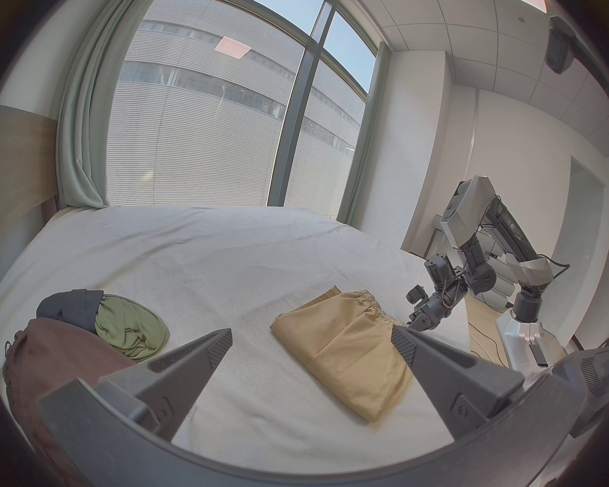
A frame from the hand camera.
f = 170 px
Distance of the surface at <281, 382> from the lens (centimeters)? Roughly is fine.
21 cm
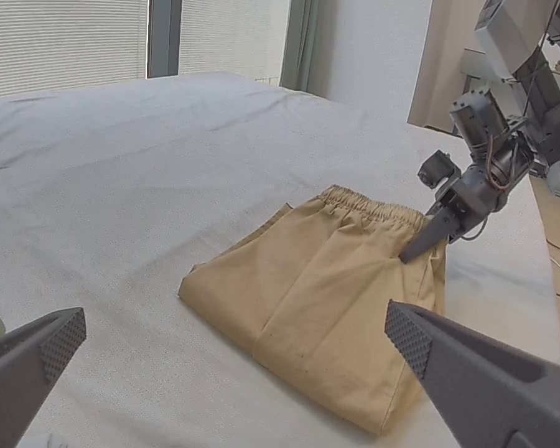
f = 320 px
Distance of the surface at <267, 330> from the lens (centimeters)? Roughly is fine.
29 cm
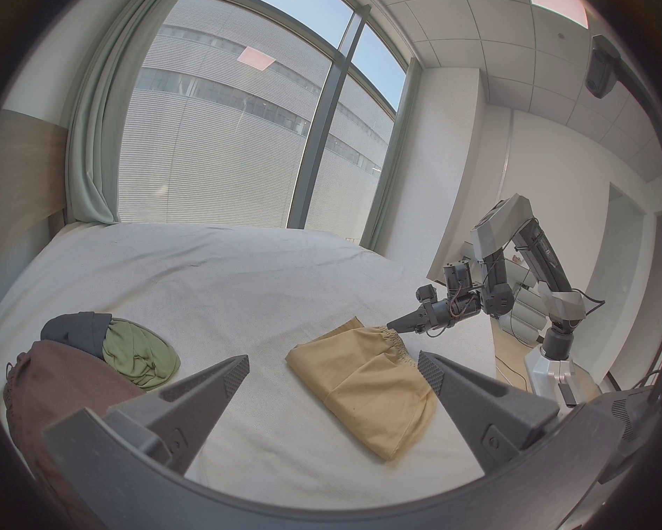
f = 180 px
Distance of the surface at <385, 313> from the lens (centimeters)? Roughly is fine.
56 cm
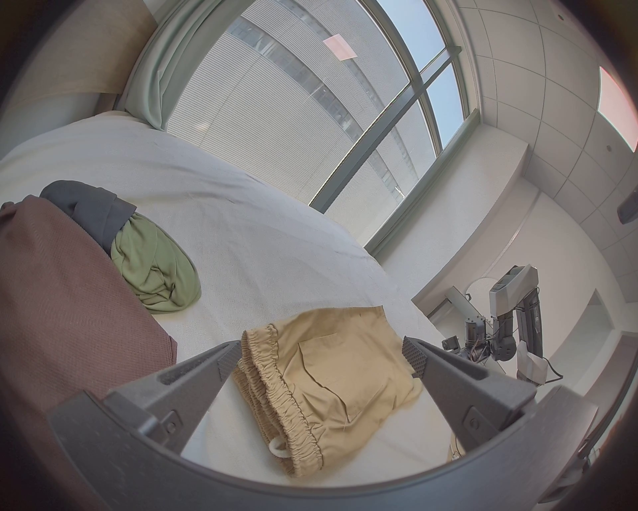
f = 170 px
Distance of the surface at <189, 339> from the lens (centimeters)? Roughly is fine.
15 cm
